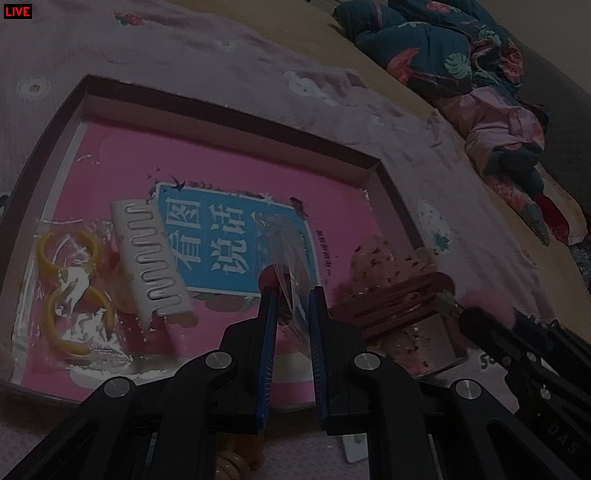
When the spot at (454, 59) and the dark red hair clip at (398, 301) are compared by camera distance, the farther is the spot at (454, 59).
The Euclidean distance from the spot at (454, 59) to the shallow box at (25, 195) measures 115.8 centimetres.
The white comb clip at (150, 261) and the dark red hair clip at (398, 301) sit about 16.5 centimetres from each other.
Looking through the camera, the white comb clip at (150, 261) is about 14.5 centimetres away.
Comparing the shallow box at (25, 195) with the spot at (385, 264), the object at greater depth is the spot at (385, 264).
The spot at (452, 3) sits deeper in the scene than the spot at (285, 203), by 68.2 centimetres.
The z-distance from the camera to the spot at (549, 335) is 15.4 centimetres.
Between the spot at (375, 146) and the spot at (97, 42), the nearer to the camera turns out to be the spot at (97, 42).
